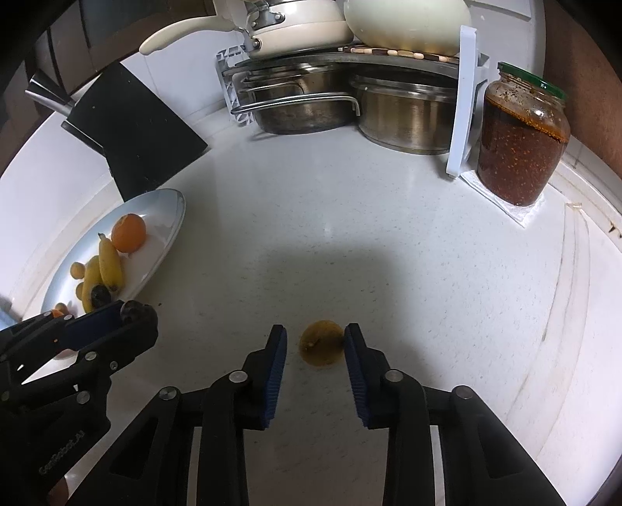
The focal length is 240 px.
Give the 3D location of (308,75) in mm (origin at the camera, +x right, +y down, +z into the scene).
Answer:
(-8, -259, 247)

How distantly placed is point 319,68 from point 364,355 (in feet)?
1.102

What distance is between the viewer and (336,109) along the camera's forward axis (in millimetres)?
299

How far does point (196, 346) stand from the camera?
0.502ft

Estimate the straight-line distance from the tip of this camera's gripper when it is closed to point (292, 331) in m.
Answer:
0.028

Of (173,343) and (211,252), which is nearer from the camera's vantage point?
(173,343)

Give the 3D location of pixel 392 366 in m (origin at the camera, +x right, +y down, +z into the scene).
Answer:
(0.046, 0.059, 0.129)

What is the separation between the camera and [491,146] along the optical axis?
0.564 feet

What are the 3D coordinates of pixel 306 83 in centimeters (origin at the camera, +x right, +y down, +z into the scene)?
(-1.1, -25.0, 25.6)

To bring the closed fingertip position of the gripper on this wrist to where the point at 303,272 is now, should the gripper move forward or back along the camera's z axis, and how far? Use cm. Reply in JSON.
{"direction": "forward", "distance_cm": 4.9}

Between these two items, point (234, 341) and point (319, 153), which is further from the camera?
point (319, 153)

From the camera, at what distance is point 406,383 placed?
2.78 inches

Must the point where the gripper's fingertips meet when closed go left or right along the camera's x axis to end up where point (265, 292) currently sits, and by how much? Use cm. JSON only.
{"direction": "left", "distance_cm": 3.7}

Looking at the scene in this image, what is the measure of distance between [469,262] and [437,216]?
0.055m

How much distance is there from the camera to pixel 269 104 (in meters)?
0.253

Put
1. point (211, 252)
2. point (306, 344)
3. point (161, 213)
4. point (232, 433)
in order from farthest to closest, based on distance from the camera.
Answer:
point (161, 213) > point (211, 252) > point (306, 344) > point (232, 433)

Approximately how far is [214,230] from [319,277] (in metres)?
0.122

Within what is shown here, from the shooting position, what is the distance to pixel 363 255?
18.0 centimetres

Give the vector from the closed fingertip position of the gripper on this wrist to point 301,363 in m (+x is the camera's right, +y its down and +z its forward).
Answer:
(-0.009, 0.022, 0.009)

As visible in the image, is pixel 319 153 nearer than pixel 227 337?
No

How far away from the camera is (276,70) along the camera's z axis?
25.1 cm

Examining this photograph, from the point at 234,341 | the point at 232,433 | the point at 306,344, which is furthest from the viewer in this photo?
the point at 234,341

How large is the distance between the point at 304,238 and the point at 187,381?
0.144 metres

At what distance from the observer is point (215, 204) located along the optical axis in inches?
9.80

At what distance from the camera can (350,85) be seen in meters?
0.253

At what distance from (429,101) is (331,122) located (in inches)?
6.36

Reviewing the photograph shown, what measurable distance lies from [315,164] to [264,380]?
0.819ft
